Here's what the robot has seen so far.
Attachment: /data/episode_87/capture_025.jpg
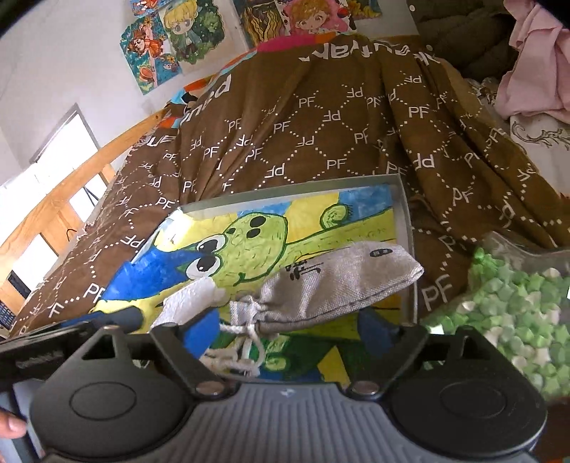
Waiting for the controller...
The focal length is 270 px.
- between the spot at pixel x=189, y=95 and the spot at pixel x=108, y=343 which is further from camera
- The spot at pixel x=189, y=95.
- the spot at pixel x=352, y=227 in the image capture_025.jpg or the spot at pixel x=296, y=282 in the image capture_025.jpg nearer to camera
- The spot at pixel x=296, y=282 in the image capture_025.jpg.
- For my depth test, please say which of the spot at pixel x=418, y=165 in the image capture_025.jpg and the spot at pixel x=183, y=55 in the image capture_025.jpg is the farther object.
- The spot at pixel x=183, y=55 in the image capture_025.jpg.
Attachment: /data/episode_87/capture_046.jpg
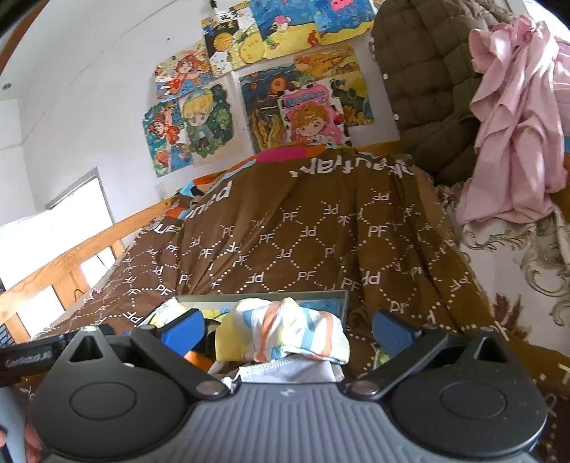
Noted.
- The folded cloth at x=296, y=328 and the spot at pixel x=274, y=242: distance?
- Around 36.7 centimetres.
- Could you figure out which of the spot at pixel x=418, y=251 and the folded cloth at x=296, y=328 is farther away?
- The spot at pixel x=418, y=251.
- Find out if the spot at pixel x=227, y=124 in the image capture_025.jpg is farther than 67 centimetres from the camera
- No.
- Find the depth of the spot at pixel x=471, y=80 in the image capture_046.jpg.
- Around 38.0 centimetres.
